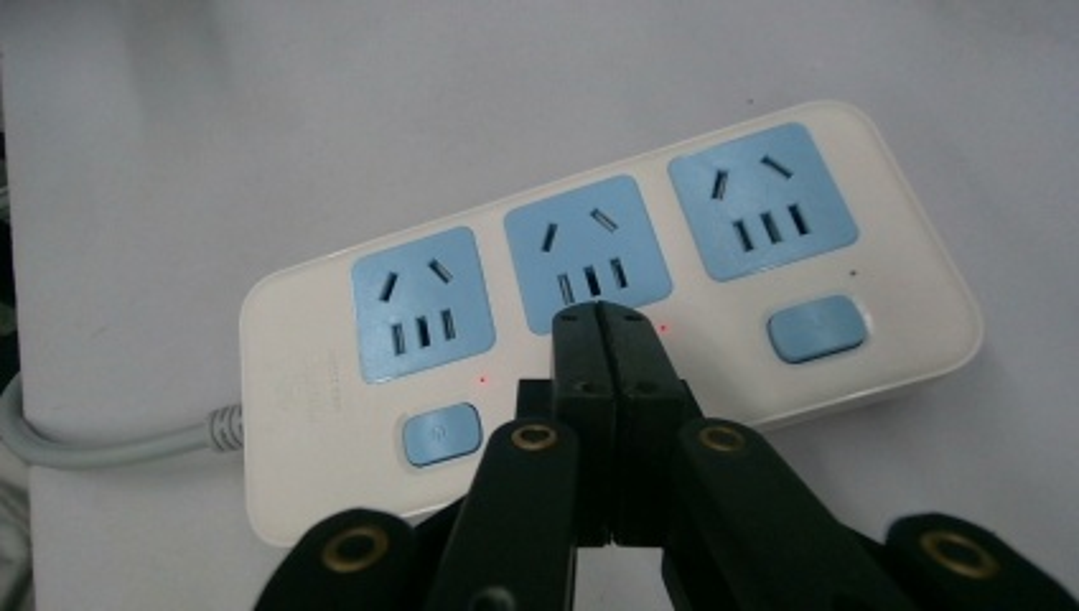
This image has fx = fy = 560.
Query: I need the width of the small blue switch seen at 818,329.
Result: 11 mm.
